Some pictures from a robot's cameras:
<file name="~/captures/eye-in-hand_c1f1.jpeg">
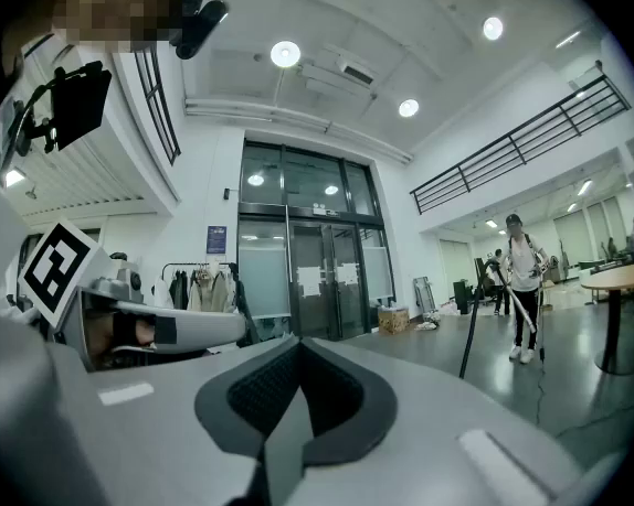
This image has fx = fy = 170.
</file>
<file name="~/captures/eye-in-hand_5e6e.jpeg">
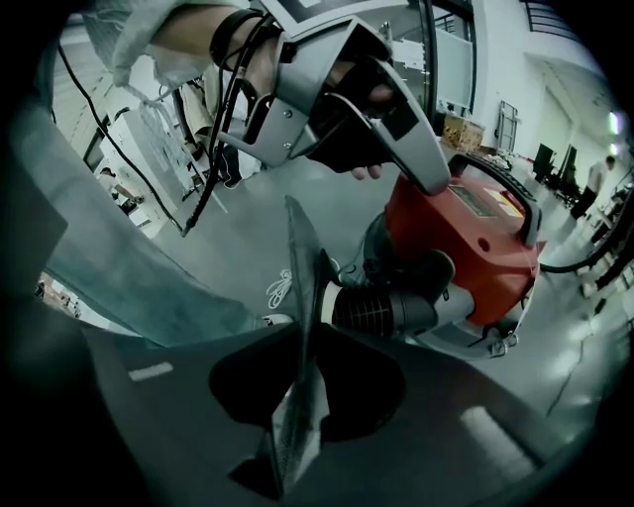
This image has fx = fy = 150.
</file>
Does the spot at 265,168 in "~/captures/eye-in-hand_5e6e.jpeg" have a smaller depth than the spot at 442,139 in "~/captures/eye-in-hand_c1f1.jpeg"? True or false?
True.

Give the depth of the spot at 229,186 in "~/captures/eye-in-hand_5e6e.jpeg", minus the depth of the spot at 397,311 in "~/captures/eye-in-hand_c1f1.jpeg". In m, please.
-1.73

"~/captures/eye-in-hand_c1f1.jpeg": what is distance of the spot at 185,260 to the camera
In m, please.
2.08

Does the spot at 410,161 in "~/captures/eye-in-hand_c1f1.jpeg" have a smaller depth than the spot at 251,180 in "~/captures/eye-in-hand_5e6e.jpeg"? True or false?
False.

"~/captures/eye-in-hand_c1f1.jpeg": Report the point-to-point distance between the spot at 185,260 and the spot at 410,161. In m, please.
6.56

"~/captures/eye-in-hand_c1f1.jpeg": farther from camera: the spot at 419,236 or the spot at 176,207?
spot at 419,236

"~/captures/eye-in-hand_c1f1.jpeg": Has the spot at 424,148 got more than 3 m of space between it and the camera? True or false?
True.

